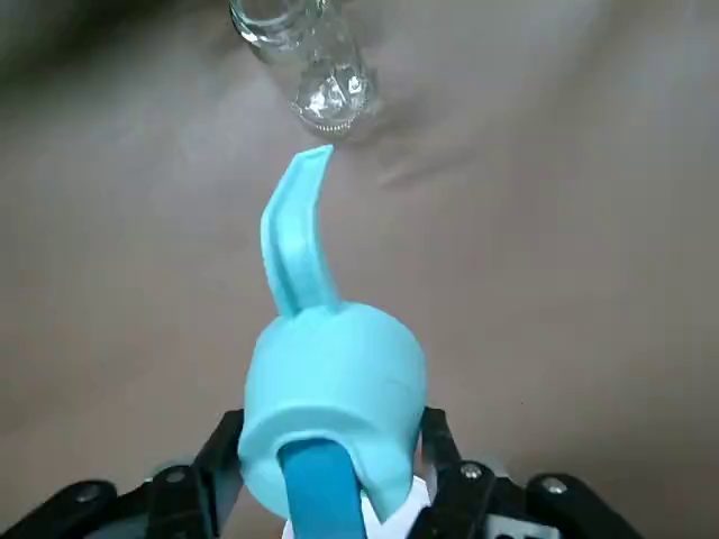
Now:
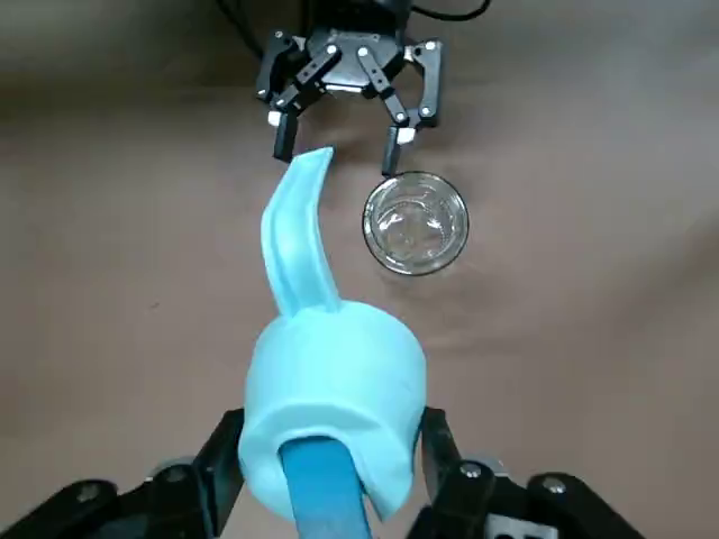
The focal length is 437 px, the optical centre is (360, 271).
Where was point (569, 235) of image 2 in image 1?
[483, 32]
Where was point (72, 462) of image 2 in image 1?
[82, 402]
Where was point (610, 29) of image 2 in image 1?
out of view
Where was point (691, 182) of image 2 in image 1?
out of view
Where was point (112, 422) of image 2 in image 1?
[108, 353]
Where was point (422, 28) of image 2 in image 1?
out of view
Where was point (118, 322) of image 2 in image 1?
[90, 258]
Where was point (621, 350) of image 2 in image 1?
[571, 125]
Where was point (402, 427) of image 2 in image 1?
moved
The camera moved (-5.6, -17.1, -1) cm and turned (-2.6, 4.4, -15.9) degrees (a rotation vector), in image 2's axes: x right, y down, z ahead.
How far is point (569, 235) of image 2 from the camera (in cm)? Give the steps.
Same point in image 1: (483, 32)
Lens distortion: small
Without the rotation = (483, 32) rotated by (2.6, -4.4, 15.9) degrees = (513, 51)
Parallax in y = 51 − 235 = -184 px
Pixels from centre = 51 − 271 = -220 px
Depth = (focal length × move down − pixels from centre × move ahead) / parallax = (437 × (-17.1) − (-220) × (-1)) / (-184) = (-7472.7 − 220) / (-184) = -7692.7 / (-184) = 41.8 cm
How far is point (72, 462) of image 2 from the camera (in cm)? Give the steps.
Same point in image 1: (82, 402)
Lens distortion: small
Without the rotation = (82, 402) rotated by (2.6, -4.4, 15.9) degrees = (11, 298)
Parallax in y = 298 − 462 = -164 px
Pixels from centre = 298 − 271 = 27 px
Depth = (focal length × move down − pixels from centre × move ahead) / parallax = (437 × (-17.1) − 27 × (-1)) / (-164) = (-7472.7 − (-27)) / (-164) = -7445.7 / (-164) = 45.4 cm
